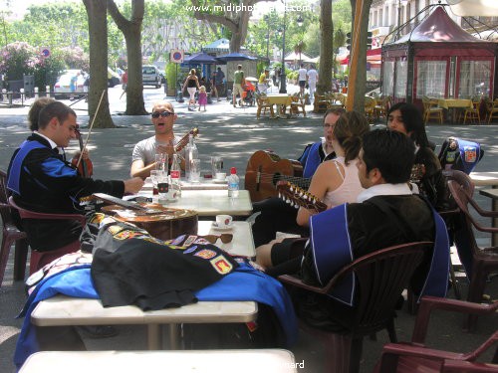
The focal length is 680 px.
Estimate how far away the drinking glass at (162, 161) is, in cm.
507.0
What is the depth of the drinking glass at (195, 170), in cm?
539.5
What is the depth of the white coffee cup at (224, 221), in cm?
385.7
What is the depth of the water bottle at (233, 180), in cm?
473.8
